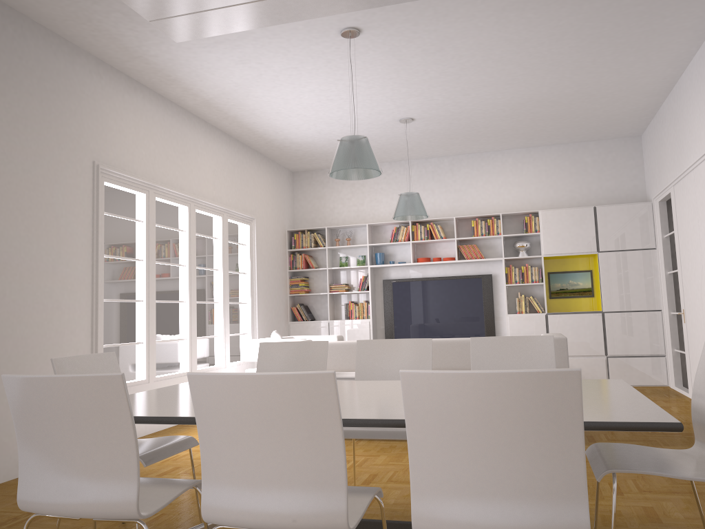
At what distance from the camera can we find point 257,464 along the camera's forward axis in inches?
71.9

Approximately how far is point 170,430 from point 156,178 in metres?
2.57

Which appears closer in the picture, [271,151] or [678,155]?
[678,155]

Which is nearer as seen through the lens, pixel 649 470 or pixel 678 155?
pixel 649 470

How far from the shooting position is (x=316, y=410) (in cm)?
176

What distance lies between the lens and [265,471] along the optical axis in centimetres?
182

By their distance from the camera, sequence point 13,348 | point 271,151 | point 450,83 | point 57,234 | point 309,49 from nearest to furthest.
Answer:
point 13,348 < point 57,234 < point 309,49 < point 450,83 < point 271,151

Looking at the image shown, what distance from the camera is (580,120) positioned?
26.2ft

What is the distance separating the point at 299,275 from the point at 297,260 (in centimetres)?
33

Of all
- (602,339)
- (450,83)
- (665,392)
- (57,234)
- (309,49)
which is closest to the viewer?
(57,234)

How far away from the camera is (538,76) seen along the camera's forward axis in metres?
6.40

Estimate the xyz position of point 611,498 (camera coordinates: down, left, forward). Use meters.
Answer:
(1.40, -1.46, 3.46)

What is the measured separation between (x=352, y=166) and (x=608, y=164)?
5.49m

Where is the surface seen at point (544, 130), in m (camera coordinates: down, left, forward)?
(-1.66, -2.62, 8.35)

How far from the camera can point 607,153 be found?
890 centimetres

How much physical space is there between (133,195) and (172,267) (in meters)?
0.95

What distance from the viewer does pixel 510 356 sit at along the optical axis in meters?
3.55

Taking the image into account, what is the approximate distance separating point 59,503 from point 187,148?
547cm

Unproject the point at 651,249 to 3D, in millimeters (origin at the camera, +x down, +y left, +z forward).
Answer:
(-37, -4060, 8285)

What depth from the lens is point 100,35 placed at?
16.9ft

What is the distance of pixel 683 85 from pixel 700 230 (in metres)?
1.58

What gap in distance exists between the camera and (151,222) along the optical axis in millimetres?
6221

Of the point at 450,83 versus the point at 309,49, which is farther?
the point at 450,83
